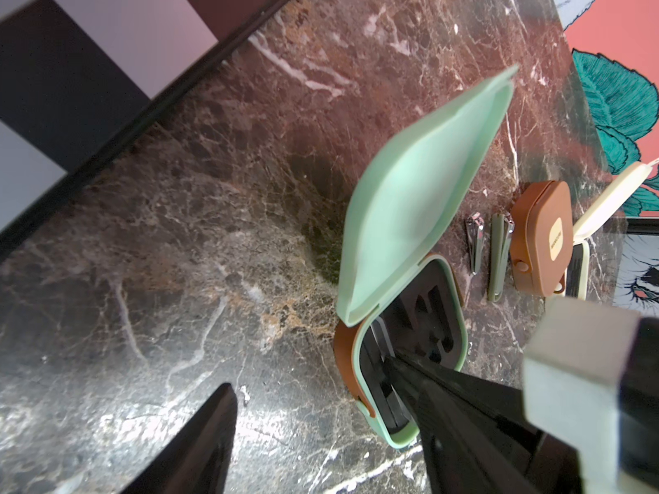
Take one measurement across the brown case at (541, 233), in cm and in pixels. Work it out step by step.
True span ≈ 11.9 cm
Endpoints: (541, 182), (541, 295)
Span in the image = 295 − 182 = 113 px
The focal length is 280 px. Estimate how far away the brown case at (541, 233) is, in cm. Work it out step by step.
Depth = focal length × true span / span in the image = 280 × 11.9 / 113 = 29.5 cm
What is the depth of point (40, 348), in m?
0.100
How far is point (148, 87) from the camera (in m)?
0.089
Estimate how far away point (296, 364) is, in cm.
16.2
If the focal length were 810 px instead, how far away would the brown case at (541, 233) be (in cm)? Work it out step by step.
Depth = focal length × true span / span in the image = 810 × 11.9 / 113 = 85.3 cm
